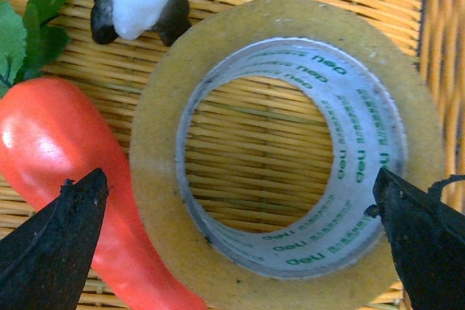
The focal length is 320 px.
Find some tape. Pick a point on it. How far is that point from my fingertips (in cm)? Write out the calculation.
Where the fingertips would meet: pixel (240, 180), depth ≈ 10.2 cm
Tape: pixel (328, 261), depth ≈ 10.9 cm
Forward = object depth - fingertip depth = 10.9 - 10.2 = 0.7 cm
Right of the fingertips ≈ 3.1 cm
Down from the fingertips ≈ 2.9 cm
Distance = √(forward² + right² + down²) = √(0.7² + 3.1² + 2.9²) = 4.3 cm
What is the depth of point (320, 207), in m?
0.149
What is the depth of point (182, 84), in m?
0.105
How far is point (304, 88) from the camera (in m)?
0.155
